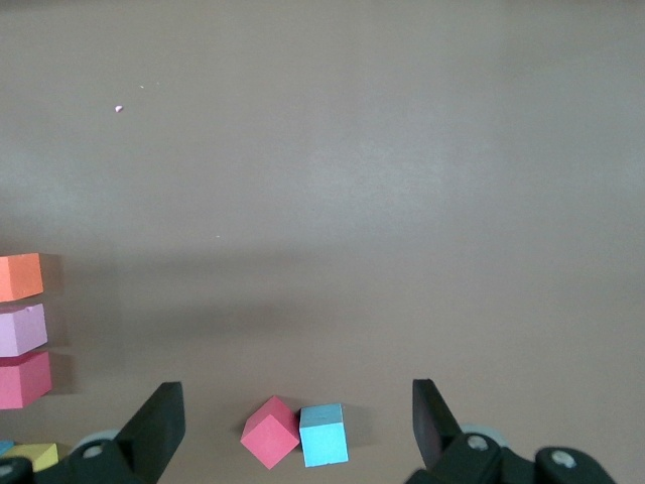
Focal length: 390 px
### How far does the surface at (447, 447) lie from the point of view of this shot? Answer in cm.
11.2

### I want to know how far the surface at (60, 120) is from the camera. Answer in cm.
55.5

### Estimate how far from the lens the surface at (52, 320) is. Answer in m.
0.578

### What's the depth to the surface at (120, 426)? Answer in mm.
593

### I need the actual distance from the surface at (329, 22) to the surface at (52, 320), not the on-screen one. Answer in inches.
23.5

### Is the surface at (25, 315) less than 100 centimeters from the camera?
yep

